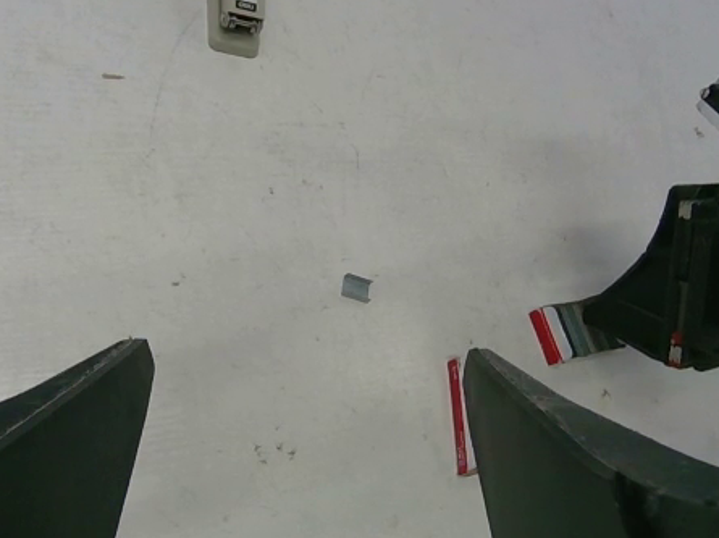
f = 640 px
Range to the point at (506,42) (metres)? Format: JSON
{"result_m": 0.537}
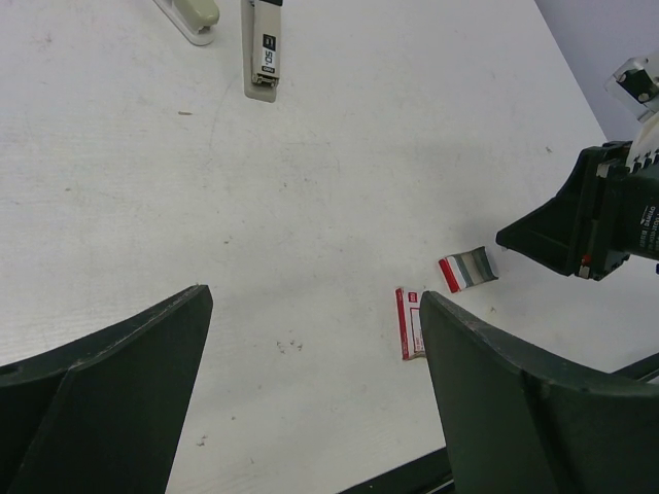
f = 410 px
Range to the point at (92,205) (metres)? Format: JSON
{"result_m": 0.310}
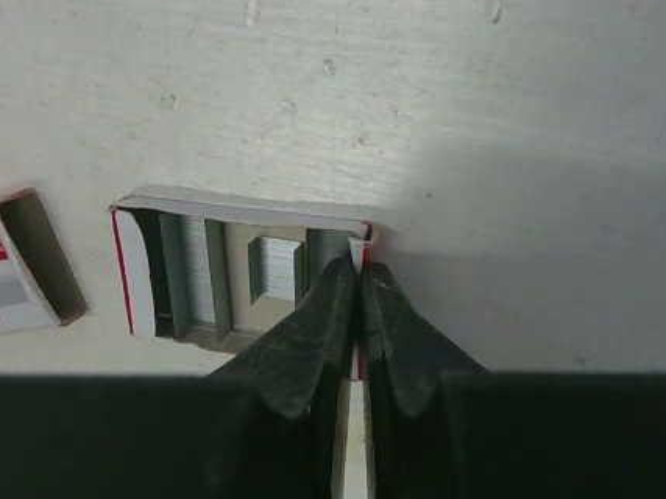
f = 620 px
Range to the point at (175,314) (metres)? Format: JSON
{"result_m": 0.165}
